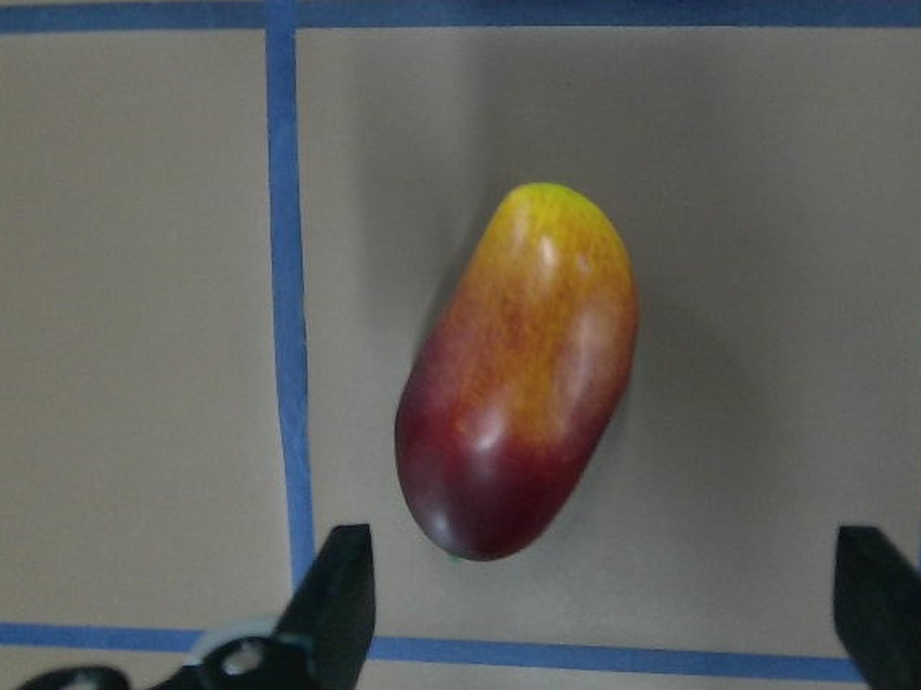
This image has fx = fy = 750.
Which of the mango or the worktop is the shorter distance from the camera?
the mango
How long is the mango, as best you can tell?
12.0 cm
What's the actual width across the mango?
6.6 cm
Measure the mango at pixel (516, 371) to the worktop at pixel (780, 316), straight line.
10.6 cm
